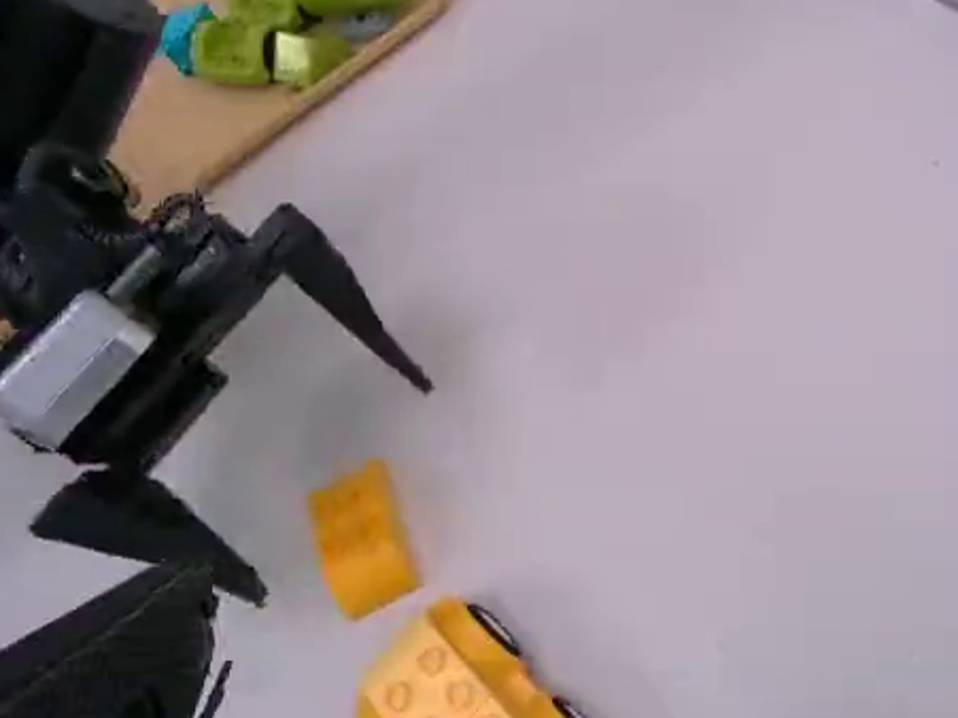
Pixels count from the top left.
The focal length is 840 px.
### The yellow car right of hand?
No

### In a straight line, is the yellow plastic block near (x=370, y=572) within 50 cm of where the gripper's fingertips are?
Yes

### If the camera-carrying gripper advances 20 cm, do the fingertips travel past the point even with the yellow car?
Yes

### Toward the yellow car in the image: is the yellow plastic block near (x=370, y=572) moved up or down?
down

